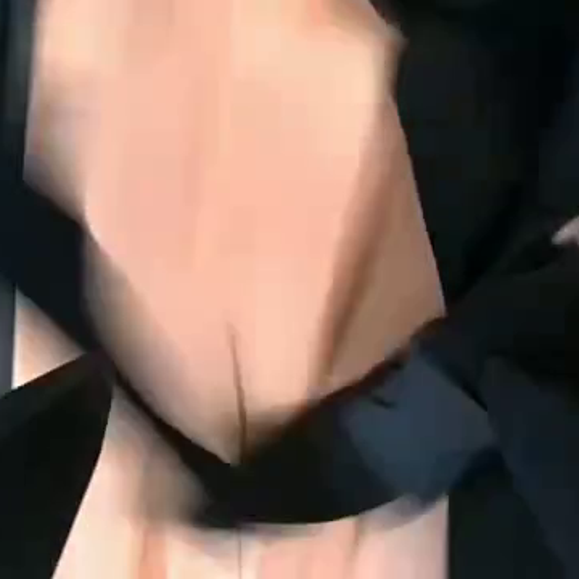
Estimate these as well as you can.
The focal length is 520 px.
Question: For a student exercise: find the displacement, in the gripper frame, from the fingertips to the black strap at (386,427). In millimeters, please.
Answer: Right 26 mm, down 29 mm, forward 24 mm.

